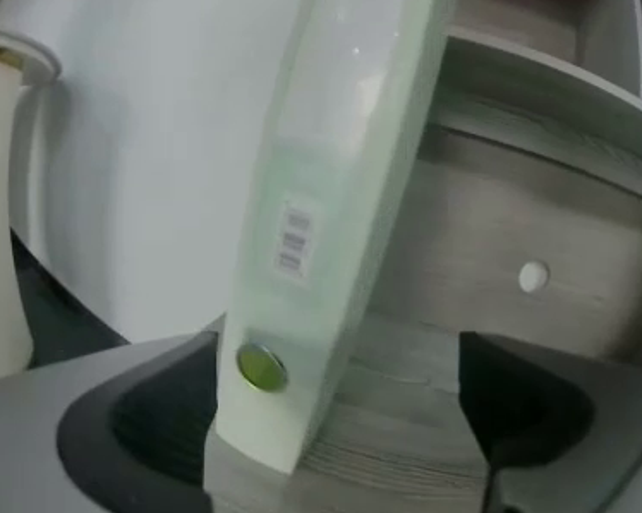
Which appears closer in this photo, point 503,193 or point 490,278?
point 503,193

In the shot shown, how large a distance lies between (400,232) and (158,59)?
1.885 ft

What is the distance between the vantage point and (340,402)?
215mm

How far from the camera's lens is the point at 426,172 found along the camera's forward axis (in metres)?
0.313

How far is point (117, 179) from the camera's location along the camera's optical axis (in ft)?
1.619

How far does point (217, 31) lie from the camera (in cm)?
34.3

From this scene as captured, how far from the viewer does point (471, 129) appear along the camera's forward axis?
0.272 metres

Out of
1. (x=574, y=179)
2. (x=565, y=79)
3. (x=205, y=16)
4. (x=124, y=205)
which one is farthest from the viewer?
(x=124, y=205)

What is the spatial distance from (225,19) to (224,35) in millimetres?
33

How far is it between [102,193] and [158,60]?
341mm

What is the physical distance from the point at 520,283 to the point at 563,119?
235 mm

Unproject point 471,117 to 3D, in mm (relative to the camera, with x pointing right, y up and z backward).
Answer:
(191, 172, -266)

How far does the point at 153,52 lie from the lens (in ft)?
1.274

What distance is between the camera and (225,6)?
1.067 ft

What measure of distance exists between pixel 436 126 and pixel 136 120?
57.7 centimetres

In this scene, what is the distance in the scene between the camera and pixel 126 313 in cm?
60.0

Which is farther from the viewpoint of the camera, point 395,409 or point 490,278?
point 490,278

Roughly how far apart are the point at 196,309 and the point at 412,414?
0.446 meters

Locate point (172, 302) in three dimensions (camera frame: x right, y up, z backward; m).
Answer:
(-0.318, -0.106, -0.528)

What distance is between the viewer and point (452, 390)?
0.244m

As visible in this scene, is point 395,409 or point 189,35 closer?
point 395,409

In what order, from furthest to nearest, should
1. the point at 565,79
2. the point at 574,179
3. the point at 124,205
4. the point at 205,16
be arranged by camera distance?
the point at 124,205 > the point at 205,16 > the point at 574,179 > the point at 565,79

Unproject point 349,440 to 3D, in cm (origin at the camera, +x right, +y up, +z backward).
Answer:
(1.9, -14.0, -18.1)
